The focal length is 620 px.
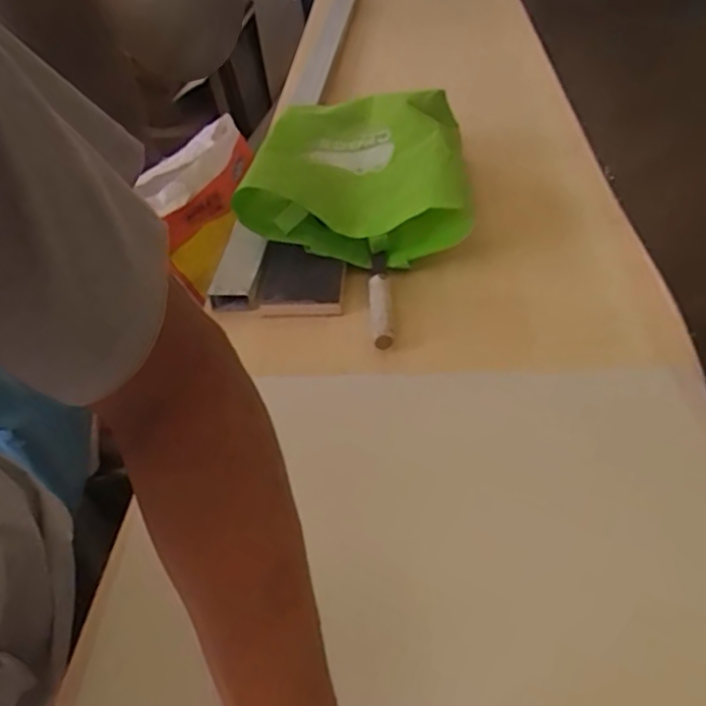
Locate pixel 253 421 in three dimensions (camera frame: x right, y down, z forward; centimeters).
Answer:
(-4.9, 3.3, 30.1)

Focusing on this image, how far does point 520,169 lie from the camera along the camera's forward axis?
0.935 m

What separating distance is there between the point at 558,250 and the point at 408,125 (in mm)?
290

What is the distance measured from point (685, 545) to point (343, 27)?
1923mm

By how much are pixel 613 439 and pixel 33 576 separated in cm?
50.4

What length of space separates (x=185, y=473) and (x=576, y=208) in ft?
2.349

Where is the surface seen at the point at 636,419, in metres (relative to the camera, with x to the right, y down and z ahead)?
(0.268, 0.063, 0.583)

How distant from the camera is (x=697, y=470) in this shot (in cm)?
53.3

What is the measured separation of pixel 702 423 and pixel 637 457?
71 mm

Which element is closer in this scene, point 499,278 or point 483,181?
point 499,278

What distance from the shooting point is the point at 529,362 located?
652 millimetres

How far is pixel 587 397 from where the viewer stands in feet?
2.005

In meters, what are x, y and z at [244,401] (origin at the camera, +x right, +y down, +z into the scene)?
(-0.053, 0.024, 0.303)

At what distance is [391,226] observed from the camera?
75.0 cm

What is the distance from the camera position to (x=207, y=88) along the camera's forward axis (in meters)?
2.012

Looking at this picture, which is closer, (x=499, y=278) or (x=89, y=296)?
(x=89, y=296)

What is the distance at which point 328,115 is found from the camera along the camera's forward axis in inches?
37.32

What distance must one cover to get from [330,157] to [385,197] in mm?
142

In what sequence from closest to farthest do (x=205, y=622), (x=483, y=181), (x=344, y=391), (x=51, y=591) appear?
(x=205, y=622) < (x=51, y=591) < (x=344, y=391) < (x=483, y=181)

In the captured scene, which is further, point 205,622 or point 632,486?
point 632,486

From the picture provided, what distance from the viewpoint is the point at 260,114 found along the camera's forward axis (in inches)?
82.02

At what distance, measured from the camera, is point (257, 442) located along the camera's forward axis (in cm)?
29.6

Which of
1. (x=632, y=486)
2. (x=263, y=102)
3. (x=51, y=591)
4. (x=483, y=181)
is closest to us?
(x=51, y=591)
